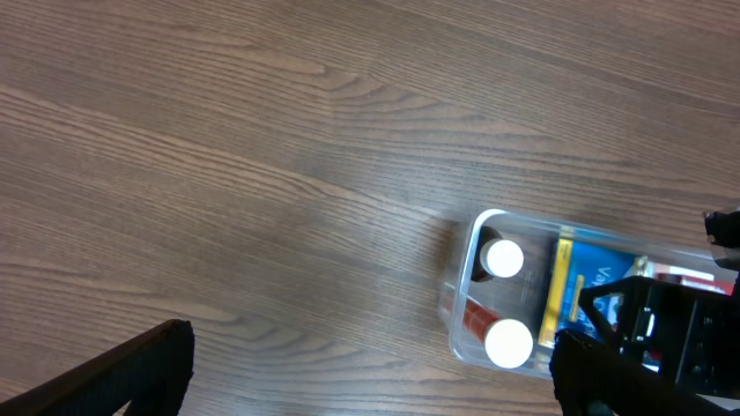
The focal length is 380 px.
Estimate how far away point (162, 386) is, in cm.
8.3
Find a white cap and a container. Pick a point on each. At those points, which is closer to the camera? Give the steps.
White cap: pixel (510, 342), depth ≈ 26.6 cm
Container: pixel (512, 295), depth ≈ 41.1 cm
Compare the depths: 26.6 < 41.1
Answer: white cap
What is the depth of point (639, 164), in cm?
42.7
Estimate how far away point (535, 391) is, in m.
0.408
